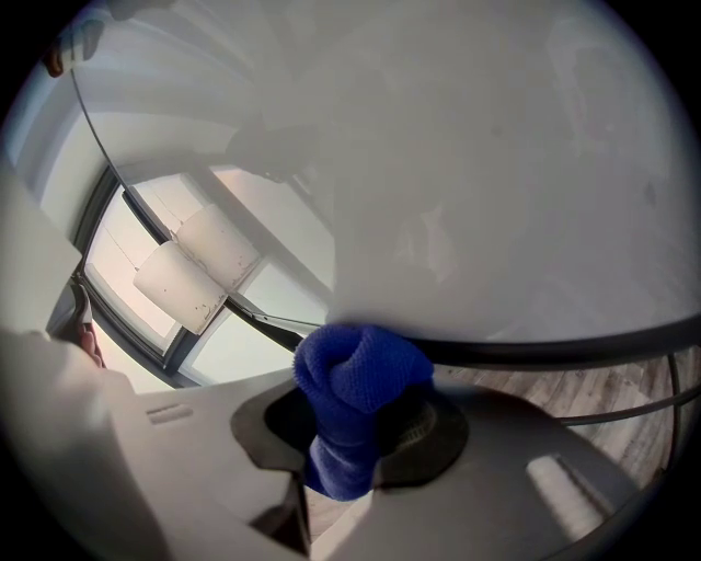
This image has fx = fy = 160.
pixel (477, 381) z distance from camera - 58.3 cm
